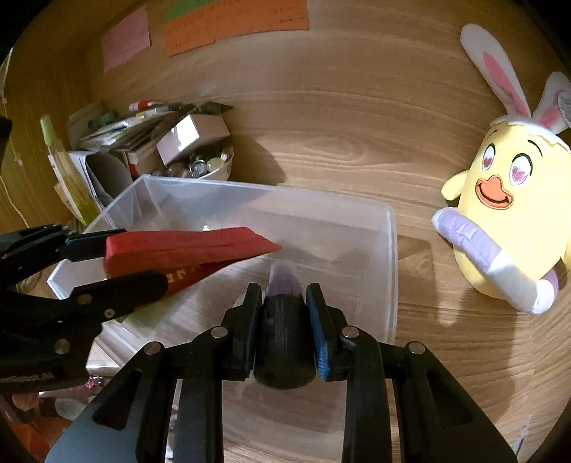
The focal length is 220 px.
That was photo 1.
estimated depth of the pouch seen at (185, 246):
0.135 m
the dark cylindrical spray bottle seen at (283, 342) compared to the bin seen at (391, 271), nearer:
The dark cylindrical spray bottle
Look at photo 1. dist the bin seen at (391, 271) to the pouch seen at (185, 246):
0.126 m
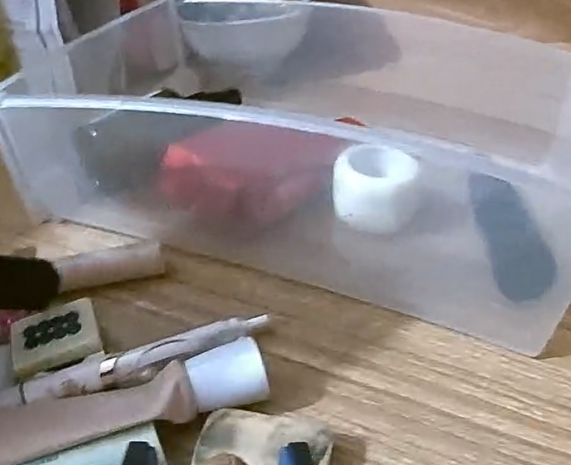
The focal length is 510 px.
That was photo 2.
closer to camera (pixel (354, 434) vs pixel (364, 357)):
Pixel (354, 434)
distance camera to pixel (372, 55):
0.289 m
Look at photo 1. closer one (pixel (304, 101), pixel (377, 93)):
Pixel (377, 93)
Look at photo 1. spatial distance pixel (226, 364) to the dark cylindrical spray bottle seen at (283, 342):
0.027 m
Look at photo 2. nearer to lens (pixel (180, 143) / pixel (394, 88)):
Pixel (180, 143)
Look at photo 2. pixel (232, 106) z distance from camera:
0.167 m
